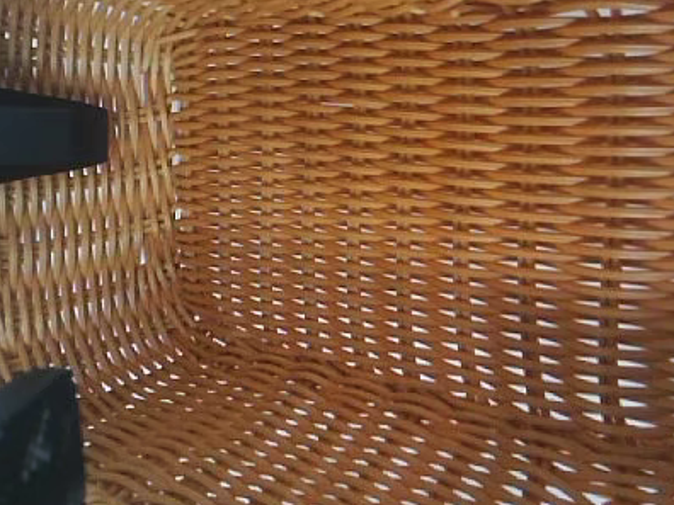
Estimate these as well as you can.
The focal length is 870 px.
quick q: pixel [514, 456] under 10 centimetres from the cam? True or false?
false

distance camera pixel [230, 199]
Around 36.7 centimetres.

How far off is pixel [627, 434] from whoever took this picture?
Its depth is about 26.8 centimetres.

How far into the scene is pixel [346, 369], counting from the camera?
Close to 33.5 centimetres.

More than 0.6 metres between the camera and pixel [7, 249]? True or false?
false

